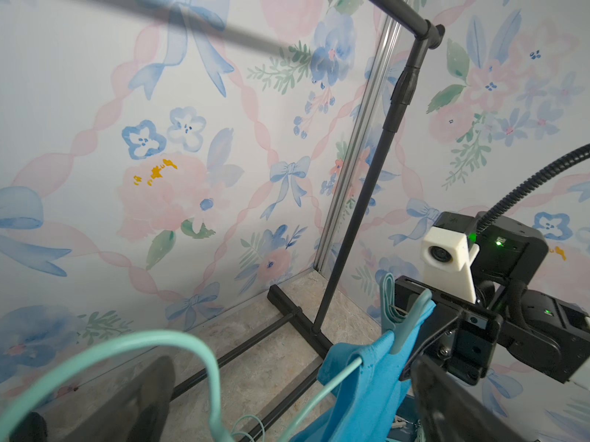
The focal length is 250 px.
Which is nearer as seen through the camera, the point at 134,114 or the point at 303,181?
the point at 134,114

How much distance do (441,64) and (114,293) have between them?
2.849 ft

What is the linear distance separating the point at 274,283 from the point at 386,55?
73.3 cm

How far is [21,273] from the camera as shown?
1.192 feet

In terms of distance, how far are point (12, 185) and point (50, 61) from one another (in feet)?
0.513

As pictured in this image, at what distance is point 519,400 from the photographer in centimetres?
62.3

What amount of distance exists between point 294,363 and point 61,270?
20.63 inches

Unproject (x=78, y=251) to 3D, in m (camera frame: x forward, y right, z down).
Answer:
(0.404, -0.356, 0.047)

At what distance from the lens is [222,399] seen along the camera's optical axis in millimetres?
531

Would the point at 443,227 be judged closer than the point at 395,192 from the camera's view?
Yes

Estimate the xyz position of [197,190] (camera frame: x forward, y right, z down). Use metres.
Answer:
(0.508, -0.200, -0.058)

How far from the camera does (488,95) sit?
1.827ft

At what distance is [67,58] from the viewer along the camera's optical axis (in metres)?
0.306

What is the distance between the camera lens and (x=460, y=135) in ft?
1.991

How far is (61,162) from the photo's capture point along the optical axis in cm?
34.3

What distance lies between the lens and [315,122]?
647mm

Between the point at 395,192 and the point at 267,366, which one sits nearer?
the point at 267,366
